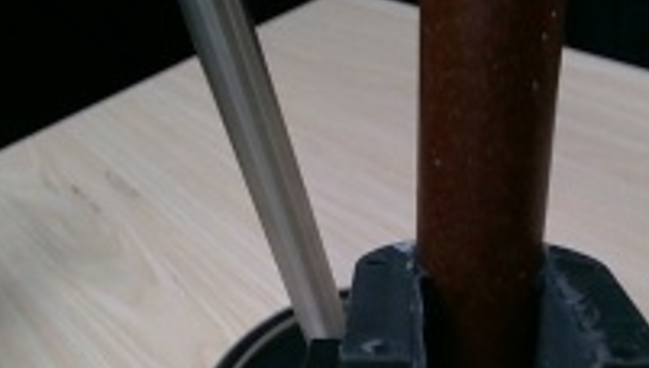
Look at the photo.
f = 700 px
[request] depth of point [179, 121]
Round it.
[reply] 57 cm
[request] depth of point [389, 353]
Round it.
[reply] 7 cm
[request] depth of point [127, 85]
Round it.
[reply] 123 cm
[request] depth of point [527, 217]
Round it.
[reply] 8 cm
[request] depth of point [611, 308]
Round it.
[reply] 7 cm
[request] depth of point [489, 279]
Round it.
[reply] 8 cm
